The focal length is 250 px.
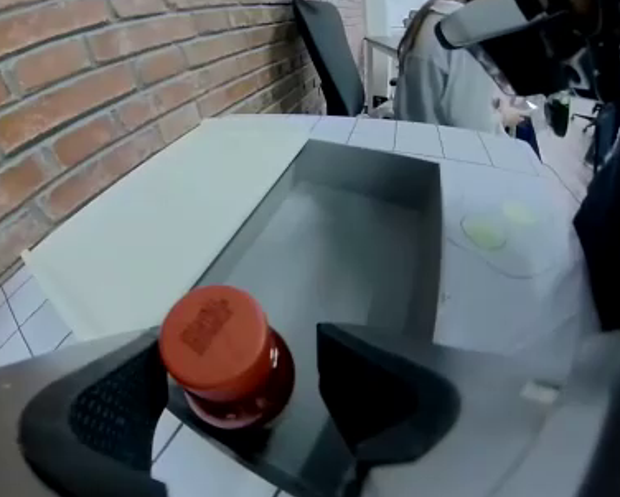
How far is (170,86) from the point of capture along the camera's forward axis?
34.3 centimetres

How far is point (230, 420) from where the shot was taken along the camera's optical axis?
0.305 feet

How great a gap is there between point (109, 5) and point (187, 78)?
0.201 metres

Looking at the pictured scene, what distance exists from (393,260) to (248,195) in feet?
0.419

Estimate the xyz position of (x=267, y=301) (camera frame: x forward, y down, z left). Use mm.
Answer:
(187, 40, 30)

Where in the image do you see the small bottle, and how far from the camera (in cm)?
(223, 352), 7.1 cm

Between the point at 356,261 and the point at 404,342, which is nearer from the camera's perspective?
the point at 404,342

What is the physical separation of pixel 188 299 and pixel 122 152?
376 mm

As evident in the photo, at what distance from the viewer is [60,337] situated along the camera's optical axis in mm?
149

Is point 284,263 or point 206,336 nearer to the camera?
point 206,336

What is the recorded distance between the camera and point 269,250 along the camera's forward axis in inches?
8.46

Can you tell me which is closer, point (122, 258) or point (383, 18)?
point (122, 258)

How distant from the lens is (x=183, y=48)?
13.27 inches

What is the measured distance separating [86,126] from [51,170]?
84mm

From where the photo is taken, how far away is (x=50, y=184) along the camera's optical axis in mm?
208

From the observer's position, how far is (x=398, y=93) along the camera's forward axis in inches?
31.48

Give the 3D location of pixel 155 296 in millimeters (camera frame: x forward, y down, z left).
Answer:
(111, 27, 76)

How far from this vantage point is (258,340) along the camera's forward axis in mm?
75
